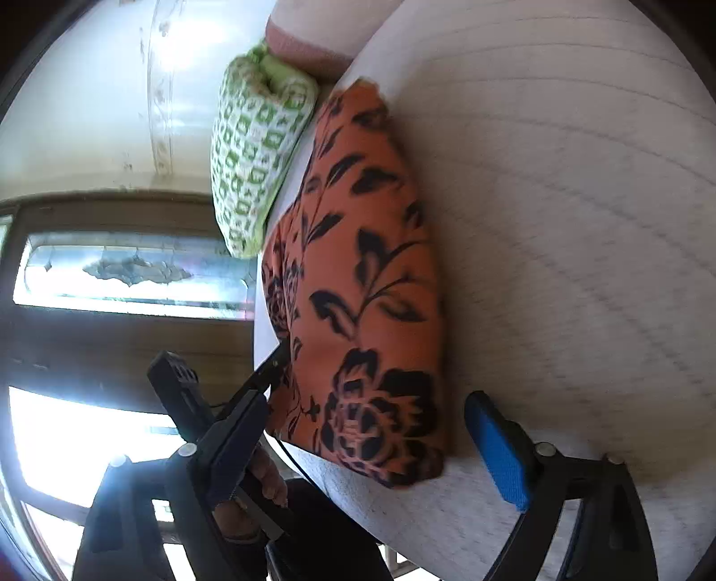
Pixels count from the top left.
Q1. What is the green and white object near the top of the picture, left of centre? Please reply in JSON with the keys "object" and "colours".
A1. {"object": "cushion", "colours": ["green", "white"]}

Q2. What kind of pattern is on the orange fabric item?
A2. Black flowers and leaves

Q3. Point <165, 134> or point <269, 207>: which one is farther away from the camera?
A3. point <165, 134>

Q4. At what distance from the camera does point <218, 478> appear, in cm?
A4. 6.3

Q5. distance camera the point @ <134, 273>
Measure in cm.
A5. 89.9

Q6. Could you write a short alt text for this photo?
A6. A gripper's-eye view of cushions resting on a pale fabric surface in a room with bright windows.

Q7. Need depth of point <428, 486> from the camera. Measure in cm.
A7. 13.4

